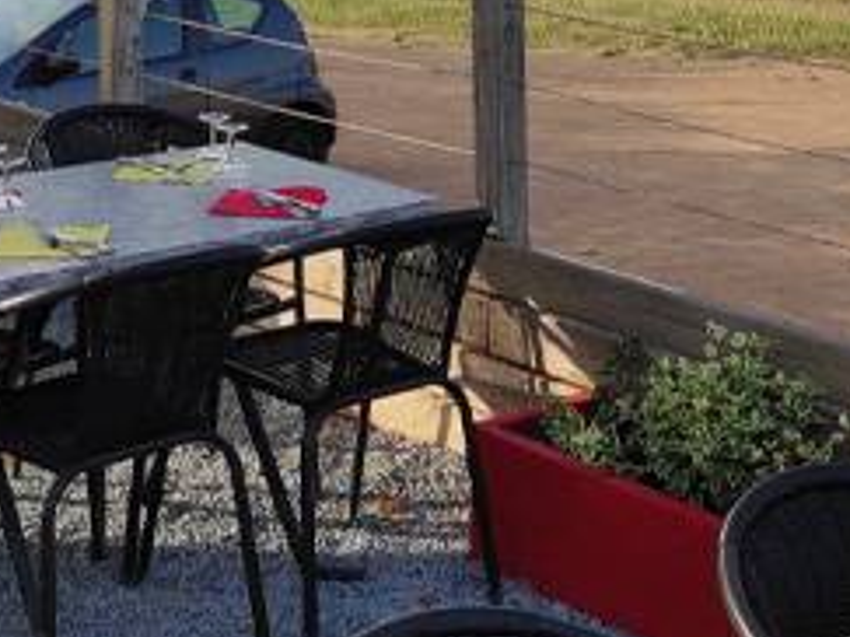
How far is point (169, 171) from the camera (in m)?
5.20
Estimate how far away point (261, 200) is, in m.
4.88
